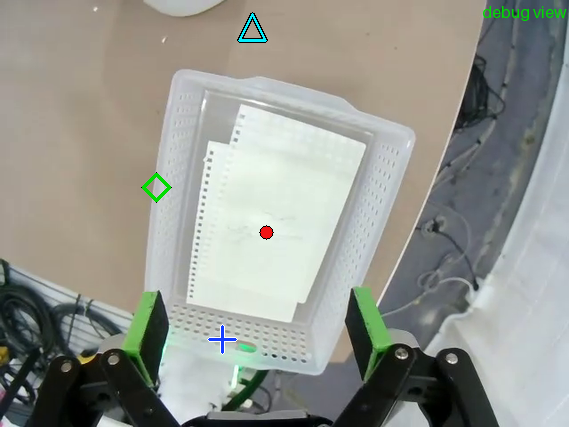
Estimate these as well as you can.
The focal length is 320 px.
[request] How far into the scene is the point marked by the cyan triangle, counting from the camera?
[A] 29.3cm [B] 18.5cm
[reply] A
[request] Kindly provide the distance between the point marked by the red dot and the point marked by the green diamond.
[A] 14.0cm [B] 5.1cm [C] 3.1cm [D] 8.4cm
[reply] A
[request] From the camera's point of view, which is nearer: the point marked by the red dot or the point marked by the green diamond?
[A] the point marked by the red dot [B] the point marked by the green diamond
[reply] B
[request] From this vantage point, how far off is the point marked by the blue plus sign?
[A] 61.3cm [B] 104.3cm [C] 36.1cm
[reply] C
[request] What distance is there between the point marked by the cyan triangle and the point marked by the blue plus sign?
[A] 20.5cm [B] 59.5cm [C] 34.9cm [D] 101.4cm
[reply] C
